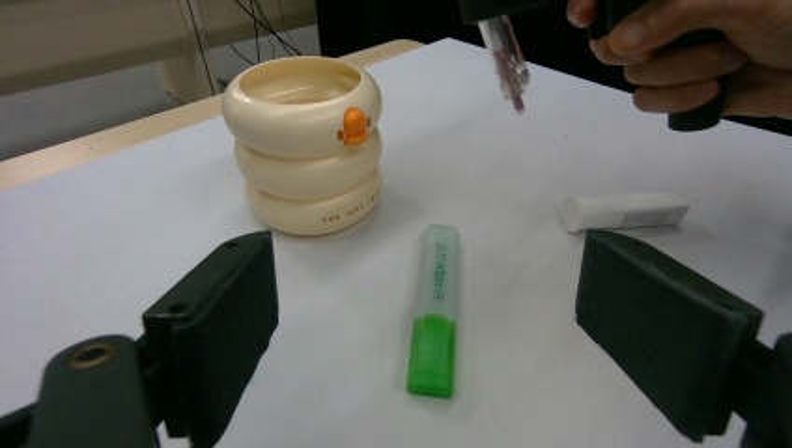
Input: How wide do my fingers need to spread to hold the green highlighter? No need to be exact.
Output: Measured across, the green highlighter comes to 21 millimetres.
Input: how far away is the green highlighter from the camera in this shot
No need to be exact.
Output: Relative to the camera, the green highlighter sits at a depth of 214 millimetres.
